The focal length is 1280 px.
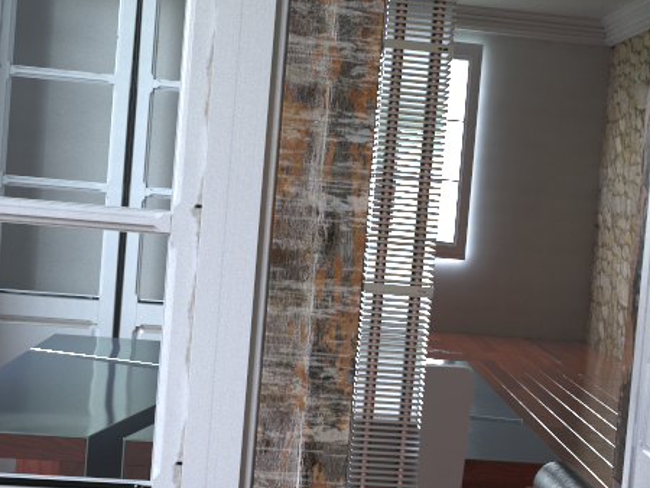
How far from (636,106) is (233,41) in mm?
9094

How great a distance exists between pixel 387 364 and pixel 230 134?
455 mm

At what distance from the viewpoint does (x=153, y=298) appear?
2.16m

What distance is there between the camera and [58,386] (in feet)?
7.09

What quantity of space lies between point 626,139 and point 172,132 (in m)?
9.27

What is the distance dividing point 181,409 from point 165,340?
12cm

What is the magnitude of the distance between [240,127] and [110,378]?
0.47 m

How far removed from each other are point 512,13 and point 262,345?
32.5 ft

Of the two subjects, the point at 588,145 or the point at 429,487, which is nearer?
the point at 429,487

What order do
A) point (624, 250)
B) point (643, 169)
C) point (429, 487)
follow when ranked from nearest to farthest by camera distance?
point (429, 487), point (643, 169), point (624, 250)

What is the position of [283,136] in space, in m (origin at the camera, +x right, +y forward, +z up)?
(-0.07, 2.11, 0.18)

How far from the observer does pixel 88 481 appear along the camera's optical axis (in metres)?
2.16

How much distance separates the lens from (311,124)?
2.11 meters

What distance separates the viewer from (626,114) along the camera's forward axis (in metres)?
11.1

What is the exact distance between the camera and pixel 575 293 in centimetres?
1189

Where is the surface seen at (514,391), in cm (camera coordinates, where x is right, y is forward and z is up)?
(126, 838, -98)

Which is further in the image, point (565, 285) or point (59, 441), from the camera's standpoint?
point (565, 285)

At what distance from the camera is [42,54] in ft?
7.00

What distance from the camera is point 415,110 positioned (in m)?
2.11

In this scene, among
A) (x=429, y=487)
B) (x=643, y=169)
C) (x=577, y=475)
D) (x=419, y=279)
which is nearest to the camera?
(x=577, y=475)

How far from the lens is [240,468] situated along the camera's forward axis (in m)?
2.15

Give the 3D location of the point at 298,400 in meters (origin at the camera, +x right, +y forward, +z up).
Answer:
(-0.04, 2.13, -0.26)

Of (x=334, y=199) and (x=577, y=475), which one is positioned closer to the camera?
(x=577, y=475)
